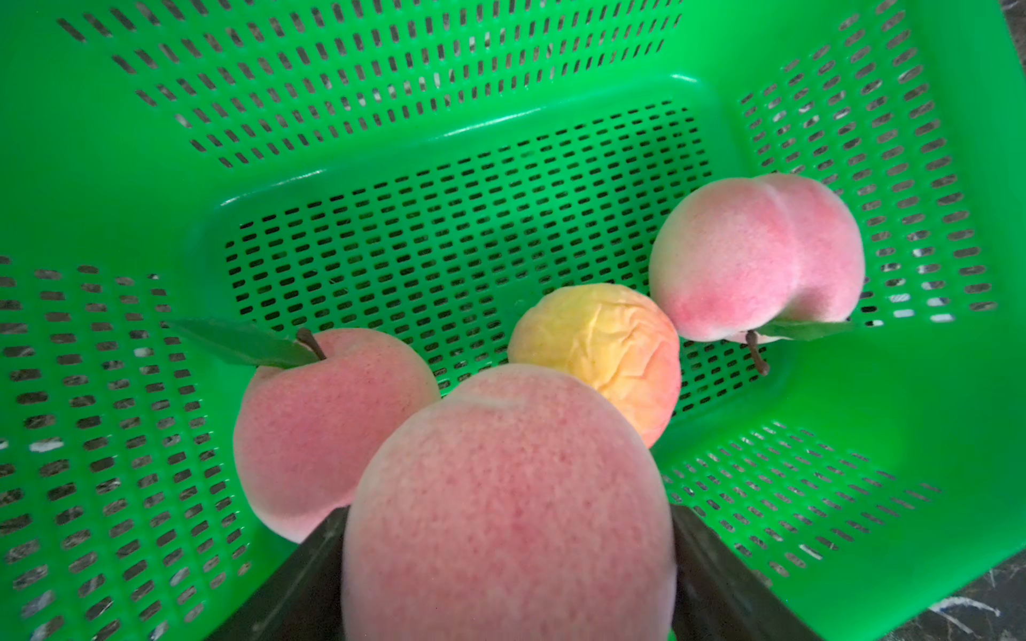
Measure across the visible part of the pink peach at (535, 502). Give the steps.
Actual size ≈ 7.0 cm
Endpoints: (353, 502), (667, 502)
Apparent size = 667 − 353 = 314 px
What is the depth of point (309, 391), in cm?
11.7
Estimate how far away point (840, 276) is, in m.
0.142
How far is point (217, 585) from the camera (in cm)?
14.8
